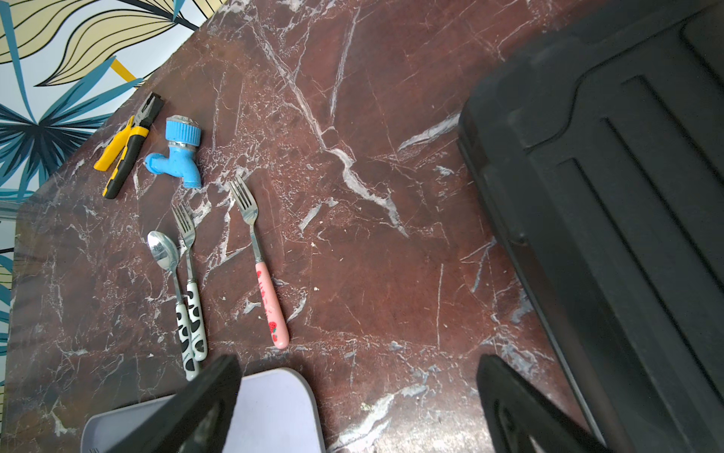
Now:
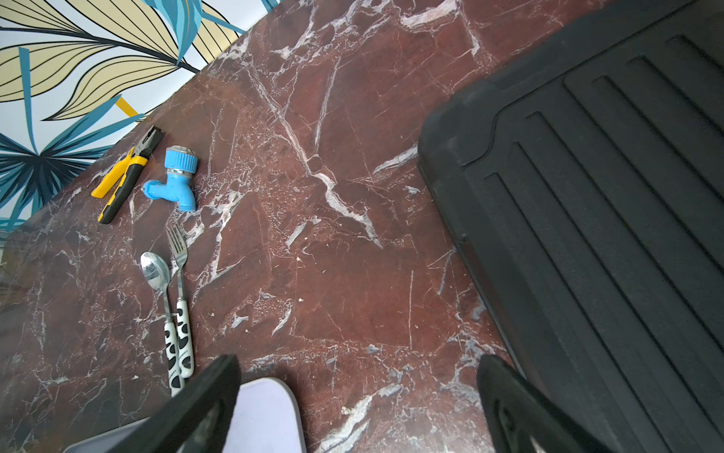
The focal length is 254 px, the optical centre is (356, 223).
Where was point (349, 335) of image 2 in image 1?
[370, 330]
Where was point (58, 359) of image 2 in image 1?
[76, 332]
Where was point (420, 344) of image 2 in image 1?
[449, 344]
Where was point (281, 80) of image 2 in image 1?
[291, 38]
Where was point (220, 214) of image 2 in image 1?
[227, 192]
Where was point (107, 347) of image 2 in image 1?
[121, 324]
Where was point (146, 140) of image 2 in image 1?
[145, 108]
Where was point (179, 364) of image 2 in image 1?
[192, 348]
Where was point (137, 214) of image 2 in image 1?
[142, 189]
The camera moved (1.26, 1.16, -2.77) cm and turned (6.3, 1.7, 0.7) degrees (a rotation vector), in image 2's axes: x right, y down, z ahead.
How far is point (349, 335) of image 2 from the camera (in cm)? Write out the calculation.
In image 1: (370, 330)
Lens distortion: small, but non-square pixels can throw off triangulation
Estimated depth ~ 23.6 cm
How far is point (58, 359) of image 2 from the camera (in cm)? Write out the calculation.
In image 1: (76, 332)
Lens distortion: small, but non-square pixels can throw off triangulation
Estimated depth ~ 40.3 cm
